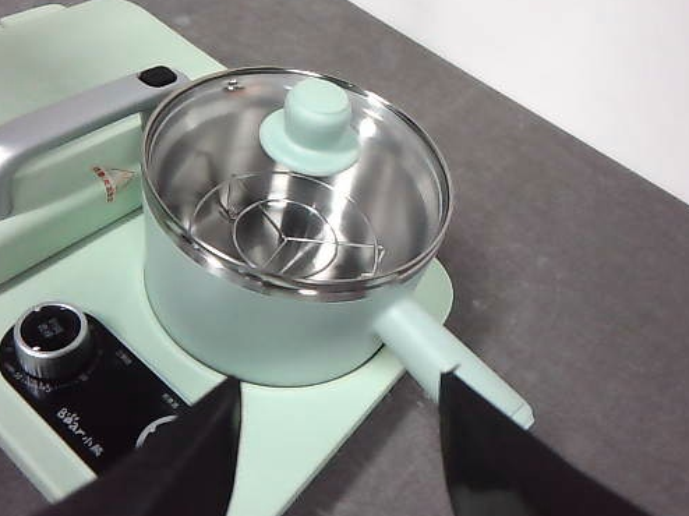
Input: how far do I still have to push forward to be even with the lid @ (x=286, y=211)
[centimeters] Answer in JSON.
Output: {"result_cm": 24.2}
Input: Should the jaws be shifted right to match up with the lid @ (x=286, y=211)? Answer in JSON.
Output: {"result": false}
